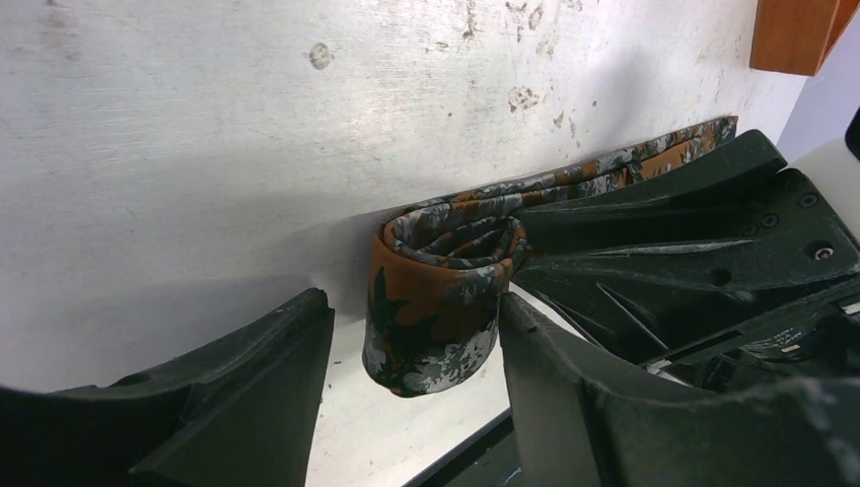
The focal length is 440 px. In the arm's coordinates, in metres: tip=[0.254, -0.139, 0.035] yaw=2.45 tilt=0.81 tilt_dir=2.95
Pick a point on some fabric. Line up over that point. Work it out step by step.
Fabric: at (449, 244)
Going straight down, the gripper lands at: (412, 298)
Gap right in the picture ~ 0.034 m
Gap up in the picture ~ 0.002 m
Picture right, in the arm's axes = (cos(yaw), sin(yaw)) = (cos(2.45), sin(2.45)) = (-0.770, 0.638)
Picture up, in the arm's axes = (-sin(yaw), cos(yaw)) = (-0.638, -0.770)
Move = gap right * picture right + gap up * picture up = 0.034 * (-0.770, 0.638) + 0.002 * (-0.638, -0.770) = (-0.027, 0.020) m
Target = tip + move = (0.254, -0.139) + (-0.027, 0.020) = (0.227, -0.119) m
Length of the move = sqrt((-0.027)**2 + 0.020**2) = 0.034 m
Already lined up (within 0.02 m)? 0.034 >= 0.02, so no
